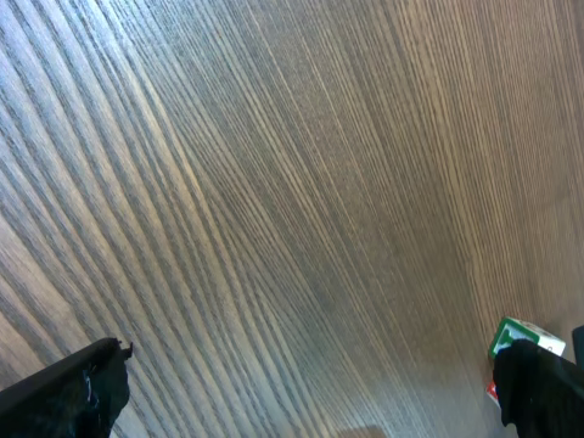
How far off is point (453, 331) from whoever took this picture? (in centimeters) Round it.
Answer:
25cm
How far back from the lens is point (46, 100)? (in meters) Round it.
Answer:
0.15m
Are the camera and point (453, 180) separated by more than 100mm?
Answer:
yes
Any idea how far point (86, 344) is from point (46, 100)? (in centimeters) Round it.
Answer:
10cm
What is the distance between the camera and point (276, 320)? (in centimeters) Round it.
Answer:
21cm
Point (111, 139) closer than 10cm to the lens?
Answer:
no
